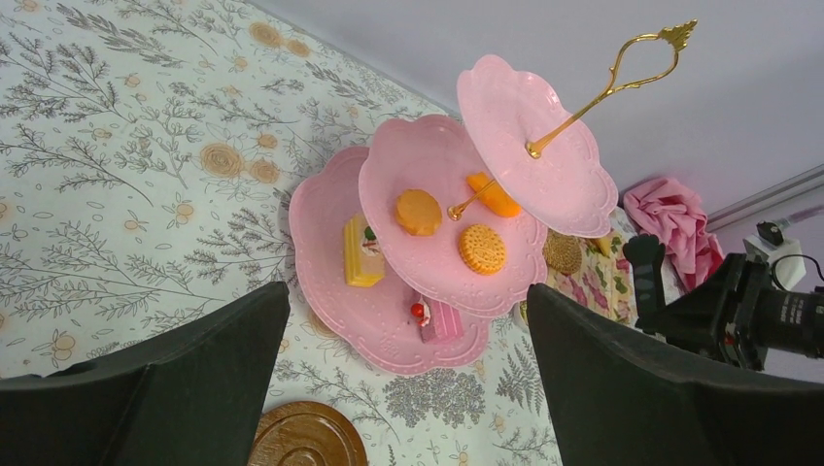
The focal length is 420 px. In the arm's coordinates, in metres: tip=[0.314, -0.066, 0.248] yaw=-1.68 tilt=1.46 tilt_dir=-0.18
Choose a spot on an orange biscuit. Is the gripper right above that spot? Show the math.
Orange biscuit: pixel (419, 216)
Going straight down, the gripper lands at: (250, 403)
Offset right in the image ≈ 0.080 m
Offset up in the image ≈ 0.135 m
Image right, in the arm's axes = (cos(yaw), sin(yaw)) = (cos(-1.68), sin(-1.68)) = (-0.109, -0.994)
Image up, in the arm's axes = (-sin(yaw), cos(yaw)) = (0.994, -0.109)
Move = offset right × image right + offset up × image up = 0.080 × (-0.109, -0.994) + 0.135 × (0.994, -0.109) = (0.125, -0.094) m
Target = tip + move = (0.314, -0.066) + (0.125, -0.094) = (0.439, -0.160) m
Length of the move = √(0.125² + (-0.094)²) = 0.156 m
Lined up (within 0.02 m)? 0.156 ≥ 0.02, so no
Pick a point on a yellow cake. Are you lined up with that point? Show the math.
Yellow cake: pixel (361, 251)
Going straight down, the gripper lands at: (250, 403)
Offset right in the image ≈ 0.066 m
Offset up in the image ≈ 0.137 m
Image right, in the arm's axes = (cos(yaw), sin(yaw)) = (cos(-1.68), sin(-1.68)) = (-0.109, -0.994)
Image up, in the arm's axes = (-sin(yaw), cos(yaw)) = (0.994, -0.109)
Move = offset right × image right + offset up × image up = 0.066 × (-0.109, -0.994) + 0.137 × (0.994, -0.109) = (0.129, -0.081) m
Target = tip + move = (0.314, -0.066) + (0.129, -0.081) = (0.443, -0.147) m
Length of the move = √(0.129² + (-0.081)²) = 0.152 m
Lined up (within 0.02 m)? 0.152 ≥ 0.02, so no
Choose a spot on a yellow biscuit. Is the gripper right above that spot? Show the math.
Yellow biscuit: pixel (482, 248)
Going straight down, the gripper lands at: (250, 403)
Offset right in the image ≈ 0.147 m
Offset up in the image ≈ 0.126 m
Image right, in the arm's axes = (cos(yaw), sin(yaw)) = (cos(-1.68), sin(-1.68)) = (-0.109, -0.994)
Image up, in the arm's axes = (-sin(yaw), cos(yaw)) = (0.994, -0.109)
Move = offset right × image right + offset up × image up = 0.147 × (-0.109, -0.994) + 0.126 × (0.994, -0.109) = (0.109, -0.160) m
Target = tip + move = (0.314, -0.066) + (0.109, -0.160) = (0.423, -0.226) m
Length of the move = √(0.109² + (-0.160)²) = 0.194 m
Lined up (within 0.02 m)? 0.194 ≥ 0.02, so no
